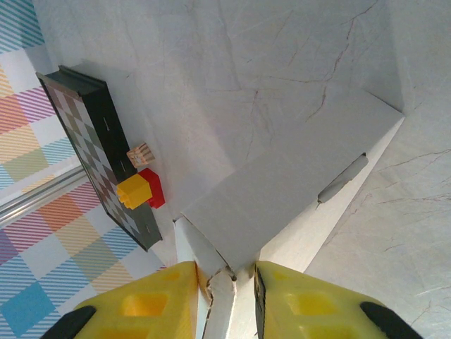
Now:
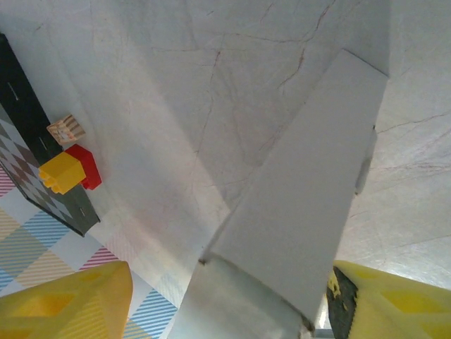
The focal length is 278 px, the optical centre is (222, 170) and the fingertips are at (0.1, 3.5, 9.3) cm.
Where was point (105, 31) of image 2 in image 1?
[173, 77]
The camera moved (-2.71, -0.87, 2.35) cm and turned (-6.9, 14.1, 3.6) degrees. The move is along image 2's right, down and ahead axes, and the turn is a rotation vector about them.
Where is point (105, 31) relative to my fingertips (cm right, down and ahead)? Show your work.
Match in image 1: (173, 77)
Lens distortion: small
With the camera's turn undone = (173, 77) rotated by (6.9, -14.1, -3.6) degrees = (85, 34)
Parallax in x = 85 − 105 = -20 px
Pixels from centre = 85 − 222 = -137 px
Depth = (focal length × move right − pixels from centre × move ahead) / parallax = (278 × (-2.71) − (-137) × 2.35) / (-20) = (-753.38 − (-321.95)) / (-20) = -431.43 / (-20) = 21.6 cm
Right of the camera = (x − centre x) × depth / focal length = (105 − 222) × 21.6 / 278 = -9.1 cm
Down from the camera = (y − centre y) × depth / focal length = (31 − 170) × 21.6 / 278 = -10.8 cm
Offset = (right, down, depth) − fingertips = (-9.1, -10.8, 21.6) − (0.1, 3.5, 9.3) = (-9.2, -14.3, 12.3) cm
Would the fingertips close on that exact spot? no
